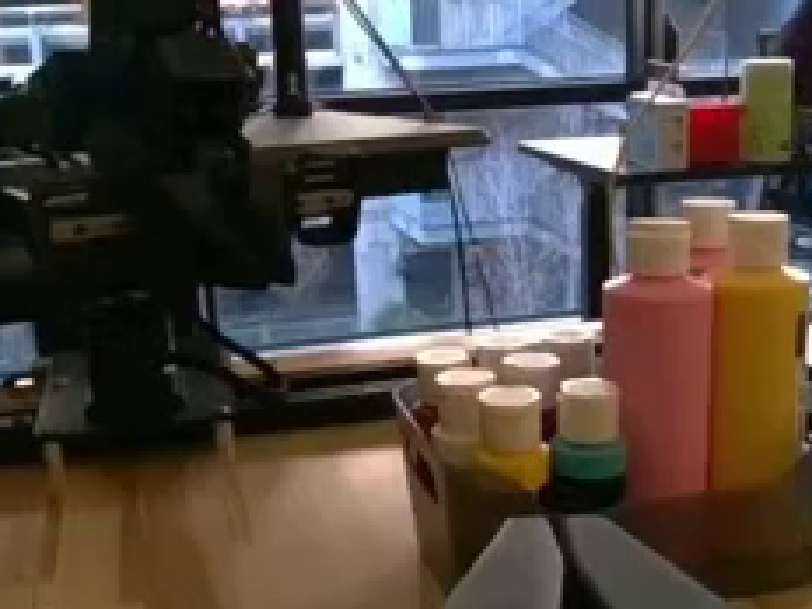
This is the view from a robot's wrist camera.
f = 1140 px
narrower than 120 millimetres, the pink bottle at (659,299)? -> yes
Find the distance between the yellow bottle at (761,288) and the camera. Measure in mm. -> roughly 504 millimetres
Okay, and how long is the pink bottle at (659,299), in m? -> roughly 0.125 metres
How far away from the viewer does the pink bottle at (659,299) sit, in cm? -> roughly 49.7 centimetres
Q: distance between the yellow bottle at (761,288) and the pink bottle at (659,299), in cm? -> roughly 4.7 centimetres
